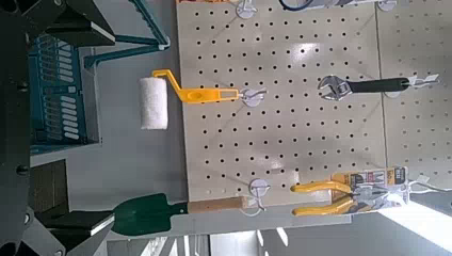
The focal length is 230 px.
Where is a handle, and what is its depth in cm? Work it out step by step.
Pixel: (394, 84)
Edges: (351, 87), (409, 84)
Apparent span = sqrt((409 - 351)^2 + (87 - 84)^2) = 58 px
Actual span: about 9.1 cm
Depth = focal length * actual span / apparent span = 230 * 9.1 / 58 = 36.1 cm
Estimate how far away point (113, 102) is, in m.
0.478
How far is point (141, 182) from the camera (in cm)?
47.9
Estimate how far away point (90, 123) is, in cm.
33.3
